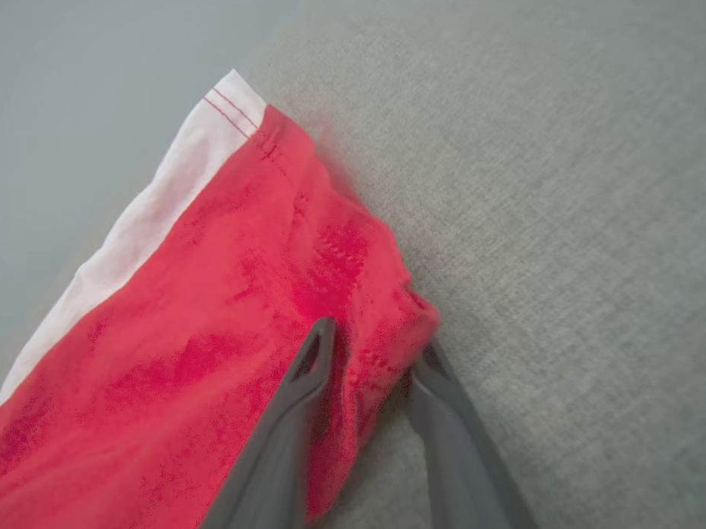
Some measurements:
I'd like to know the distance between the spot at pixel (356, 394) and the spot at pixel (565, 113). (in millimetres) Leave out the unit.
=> 86
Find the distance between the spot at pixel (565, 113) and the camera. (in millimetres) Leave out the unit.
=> 94
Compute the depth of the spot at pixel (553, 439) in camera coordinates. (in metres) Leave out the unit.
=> 0.065
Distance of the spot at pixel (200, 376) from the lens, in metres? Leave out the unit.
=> 0.115
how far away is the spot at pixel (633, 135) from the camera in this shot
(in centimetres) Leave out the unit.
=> 8.1
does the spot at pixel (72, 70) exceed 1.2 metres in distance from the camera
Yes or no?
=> No
